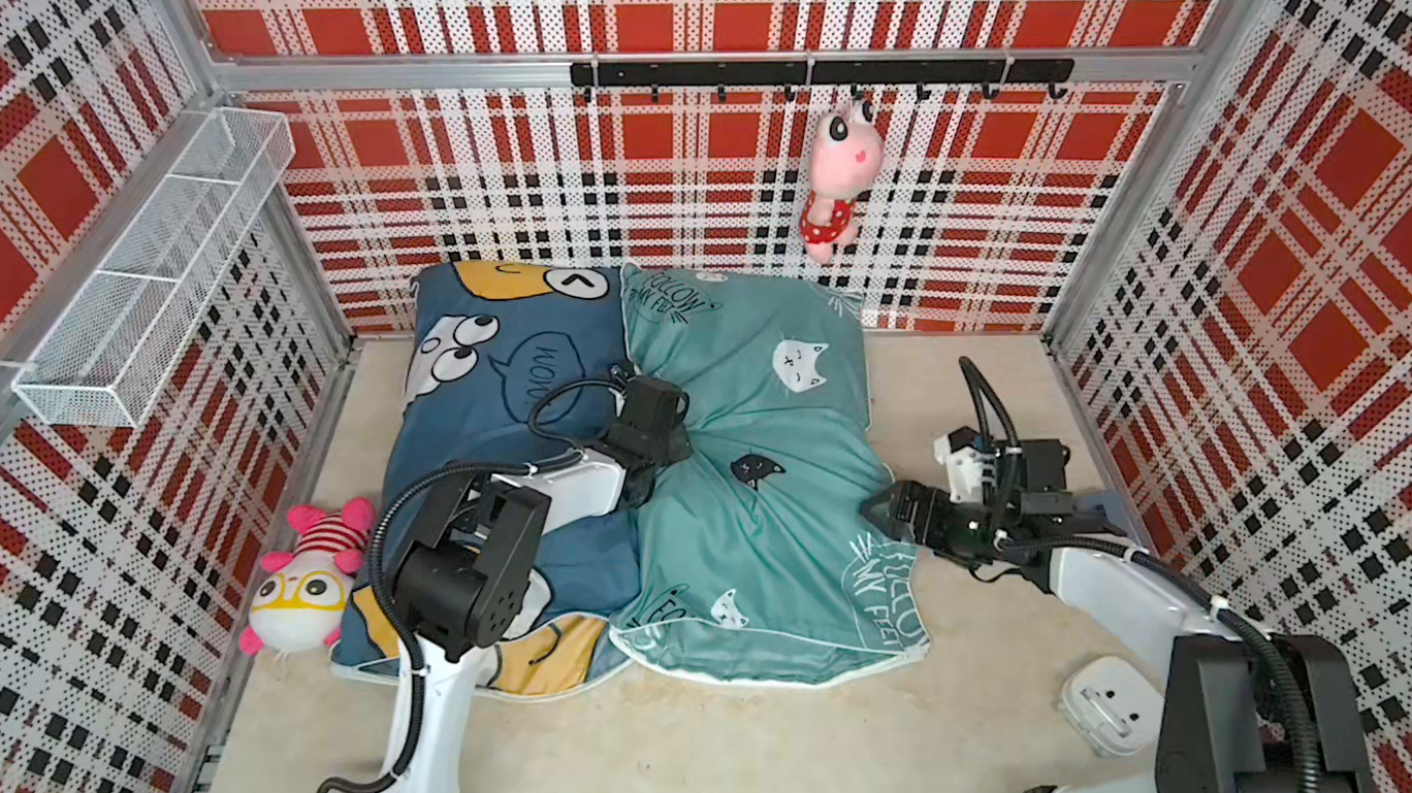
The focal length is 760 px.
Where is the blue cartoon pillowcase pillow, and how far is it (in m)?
(507, 362), 0.996 m
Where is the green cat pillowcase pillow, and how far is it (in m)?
(764, 556), 0.908 m
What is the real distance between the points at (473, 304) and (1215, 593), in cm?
103.1
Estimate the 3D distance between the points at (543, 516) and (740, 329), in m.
0.589
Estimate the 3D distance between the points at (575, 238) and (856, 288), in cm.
46.1
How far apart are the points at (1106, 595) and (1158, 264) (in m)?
0.653
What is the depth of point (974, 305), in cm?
124.4
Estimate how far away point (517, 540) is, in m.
0.573
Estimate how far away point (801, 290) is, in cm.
121.5
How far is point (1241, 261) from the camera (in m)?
0.876
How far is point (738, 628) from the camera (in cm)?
90.9
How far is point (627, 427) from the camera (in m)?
0.842
